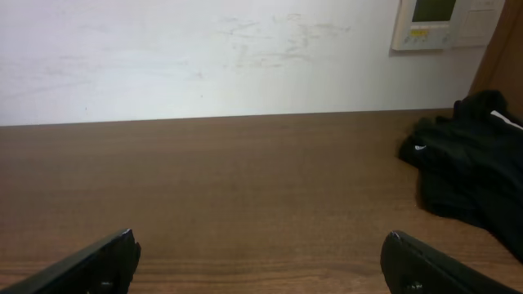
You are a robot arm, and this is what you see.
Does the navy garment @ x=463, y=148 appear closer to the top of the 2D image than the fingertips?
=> yes
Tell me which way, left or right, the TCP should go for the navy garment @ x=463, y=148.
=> right
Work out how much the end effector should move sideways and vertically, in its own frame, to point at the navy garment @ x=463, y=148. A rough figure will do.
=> right by 0.31 m, then down by 0.10 m
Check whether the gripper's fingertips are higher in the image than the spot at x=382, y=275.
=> yes
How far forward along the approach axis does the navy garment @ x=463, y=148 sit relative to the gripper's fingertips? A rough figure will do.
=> 0.30 m
